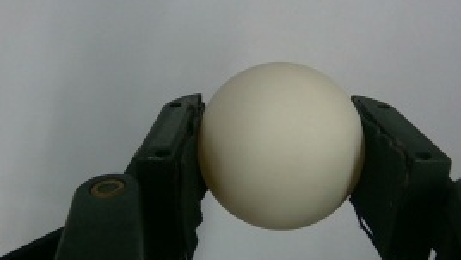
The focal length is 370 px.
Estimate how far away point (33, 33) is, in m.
0.235
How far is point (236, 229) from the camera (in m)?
0.227
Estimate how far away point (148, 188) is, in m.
0.066
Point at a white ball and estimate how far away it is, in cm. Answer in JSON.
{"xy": [279, 140], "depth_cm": 7.0}
